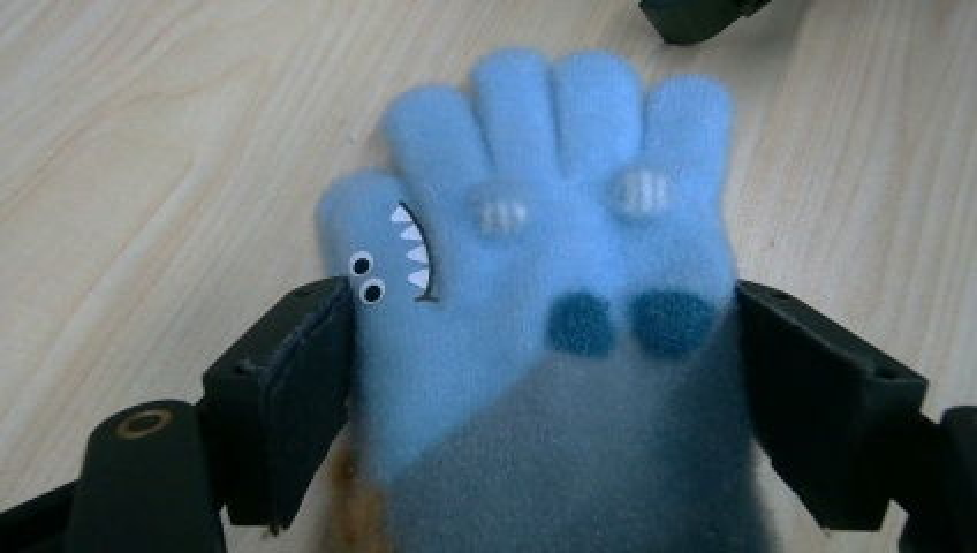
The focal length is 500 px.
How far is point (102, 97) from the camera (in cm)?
12.4
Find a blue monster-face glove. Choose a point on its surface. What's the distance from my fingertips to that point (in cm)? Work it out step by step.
Where the fingertips would meet: at (531, 309), depth ≈ 11.4 cm
Blue monster-face glove: at (533, 256), depth ≈ 8.2 cm
Forward = object depth − fingertip depth = 8.2 − 11.4 = -3.2 cm
Right of the fingertips ≈ -0.2 cm
Down from the fingertips ≈ -1.1 cm
Distance = √(forward² + right² + down²) = √((-3.2)² + (-0.2)² + (-1.1)²) = 3.4 cm
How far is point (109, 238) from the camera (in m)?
0.113
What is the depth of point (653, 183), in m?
0.087
